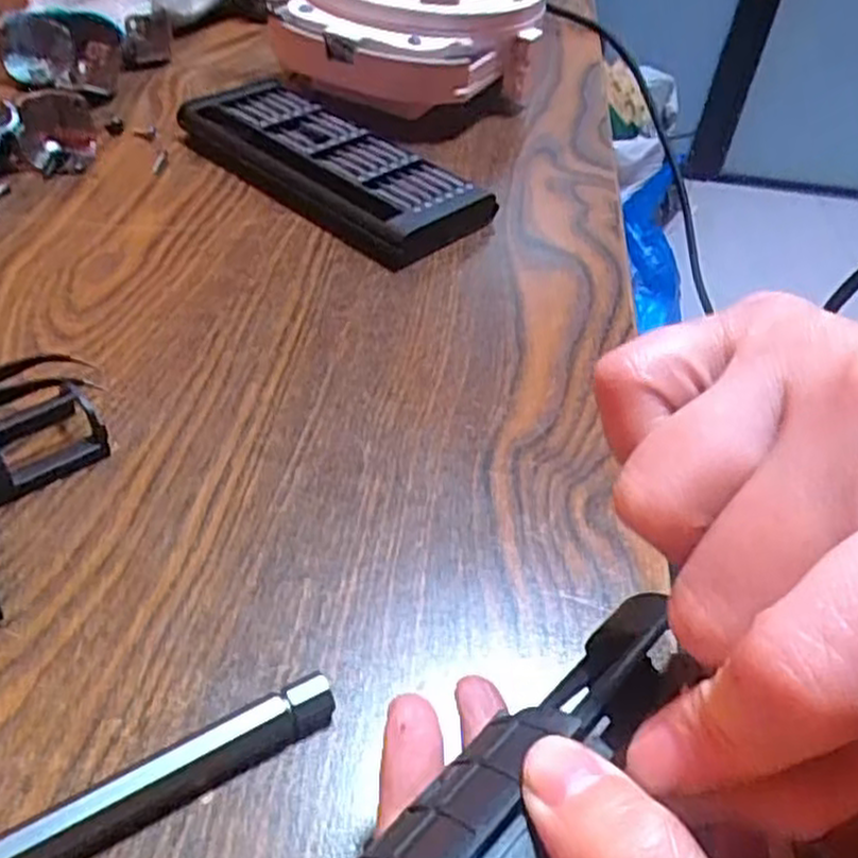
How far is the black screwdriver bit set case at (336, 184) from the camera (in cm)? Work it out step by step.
Endpoints: (189, 99), (456, 242)
True span: about 14.6 cm
Apparent span = sqrt((456 - 189)^2 + (242 - 99)^2) = 303 px
Focal length: about 810 px
Depth = focal length * true span / apparent span = 810 * 14.6 / 303 = 39.0 cm
